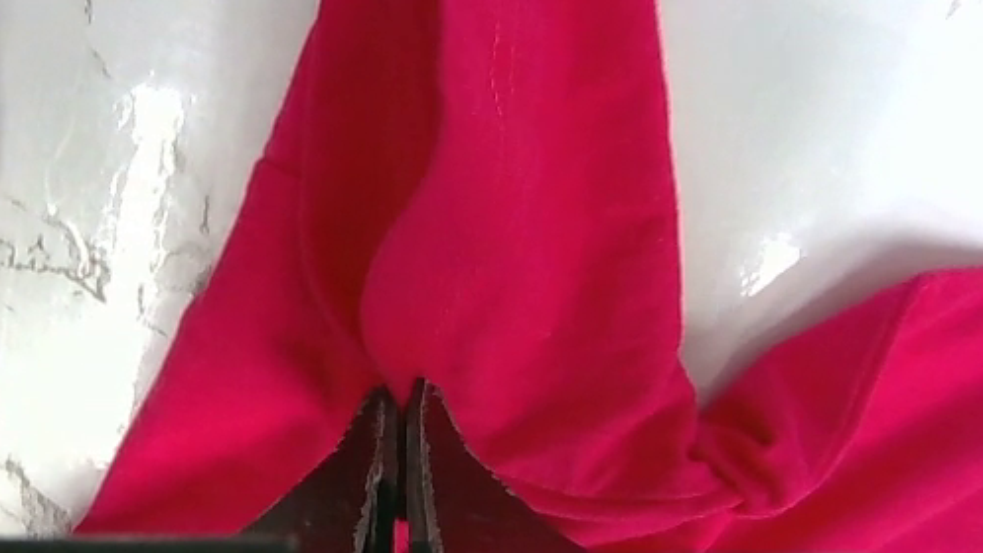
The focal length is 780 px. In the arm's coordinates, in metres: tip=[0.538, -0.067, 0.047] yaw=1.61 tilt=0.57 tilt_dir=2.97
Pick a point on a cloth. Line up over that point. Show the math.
Cloth: pixel (460, 216)
Spot straight below the gripper: (396, 379)
Gap right in the picture ≈ 0.014 m
Gap up in the picture ≈ 0.033 m
Picture right, in the arm's axes = (cos(yaw), sin(yaw)) = (cos(1.61), sin(1.61)) = (-0.039, 0.999)
Picture up, in the arm's axes = (-sin(yaw), cos(yaw)) = (-0.999, -0.039)
Move = gap right × picture right + gap up × picture up = 0.014 × (-0.039, 0.999) + 0.033 × (-0.999, -0.039) = (-0.034, 0.013) m
New position = tip + move = (0.538, -0.067) + (-0.034, 0.013) = (0.504, -0.054) m
Length of the move = √((-0.034)² + 0.013²) = 0.036 m
Lined up before moving (within 0.02 m)? 0.036 ≥ 0.02, so no
